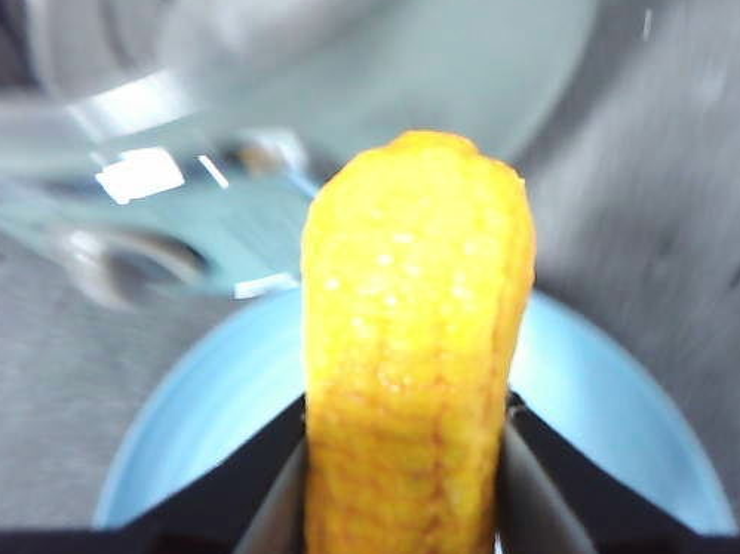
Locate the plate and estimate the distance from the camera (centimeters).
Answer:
[203,414], 24.7 centimeters

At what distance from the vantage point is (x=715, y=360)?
0.703 ft

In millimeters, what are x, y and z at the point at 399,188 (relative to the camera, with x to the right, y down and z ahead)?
(4, -13, 97)

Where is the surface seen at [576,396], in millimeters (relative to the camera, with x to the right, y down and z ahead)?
(67, 39, 214)

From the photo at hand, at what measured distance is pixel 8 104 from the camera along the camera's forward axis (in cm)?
15.2

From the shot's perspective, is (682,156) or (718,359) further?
(682,156)

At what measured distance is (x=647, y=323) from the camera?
223 millimetres

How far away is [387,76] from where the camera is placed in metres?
0.152

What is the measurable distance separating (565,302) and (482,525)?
146 mm

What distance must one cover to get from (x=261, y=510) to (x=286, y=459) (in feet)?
0.043

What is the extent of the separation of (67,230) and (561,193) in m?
0.164

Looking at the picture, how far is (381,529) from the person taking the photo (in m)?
0.094

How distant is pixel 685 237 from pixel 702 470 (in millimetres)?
82

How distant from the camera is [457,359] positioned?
9.3 centimetres

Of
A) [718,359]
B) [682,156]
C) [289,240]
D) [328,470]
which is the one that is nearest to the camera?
[328,470]

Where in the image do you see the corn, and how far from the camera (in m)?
(417, 369), 0.093 m

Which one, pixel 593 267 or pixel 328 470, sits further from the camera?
pixel 593 267

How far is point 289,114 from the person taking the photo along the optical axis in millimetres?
148

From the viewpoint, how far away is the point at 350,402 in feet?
0.313
